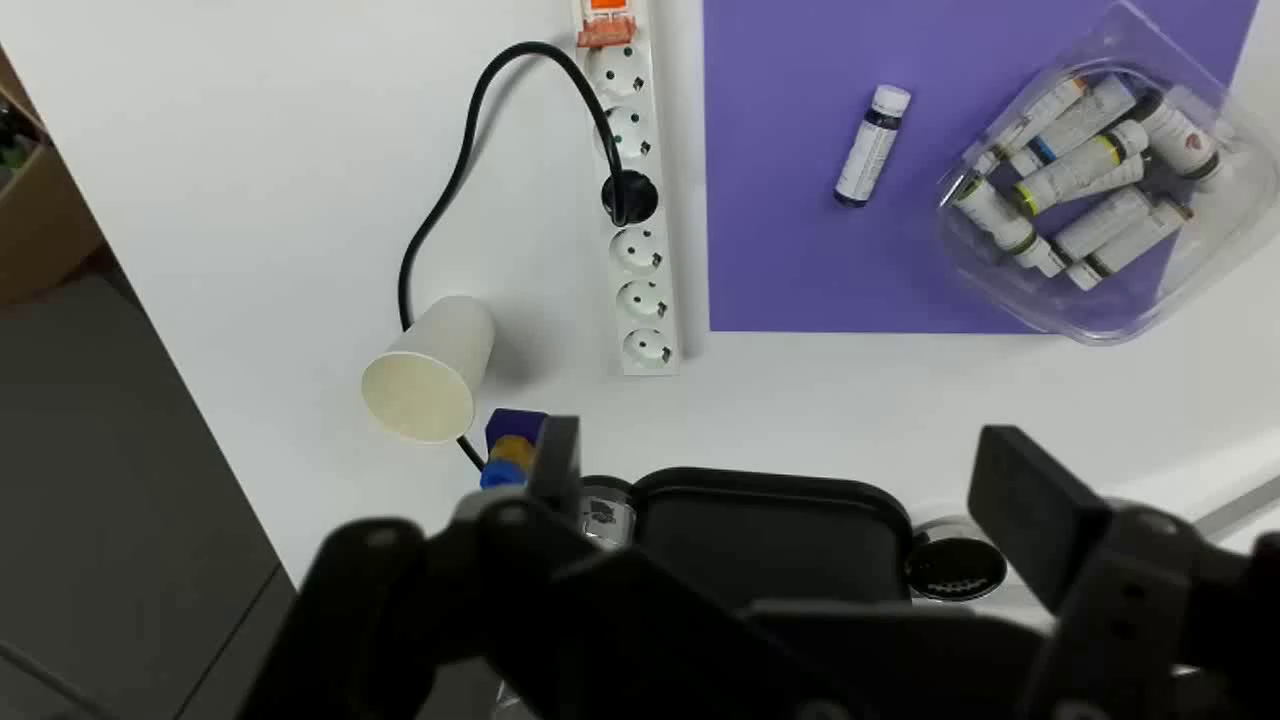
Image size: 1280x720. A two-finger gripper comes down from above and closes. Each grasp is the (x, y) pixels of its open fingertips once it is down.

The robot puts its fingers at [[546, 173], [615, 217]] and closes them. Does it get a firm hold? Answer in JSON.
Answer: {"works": false, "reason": "finger_hits_object"}

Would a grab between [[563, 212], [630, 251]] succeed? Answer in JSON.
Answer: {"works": false, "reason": "misses"}

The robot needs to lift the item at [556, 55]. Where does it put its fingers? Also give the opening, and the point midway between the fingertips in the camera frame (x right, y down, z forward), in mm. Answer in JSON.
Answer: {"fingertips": [[591, 123], [637, 135]], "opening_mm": 30, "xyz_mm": [-18, -152, 475]}

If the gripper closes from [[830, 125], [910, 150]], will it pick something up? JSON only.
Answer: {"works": true}

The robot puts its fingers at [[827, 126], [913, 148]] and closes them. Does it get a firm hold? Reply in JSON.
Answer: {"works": true}

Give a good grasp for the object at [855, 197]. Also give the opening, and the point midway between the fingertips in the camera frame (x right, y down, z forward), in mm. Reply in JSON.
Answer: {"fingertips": [[837, 135], [899, 151]], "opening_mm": 44, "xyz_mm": [153, -150, 500]}

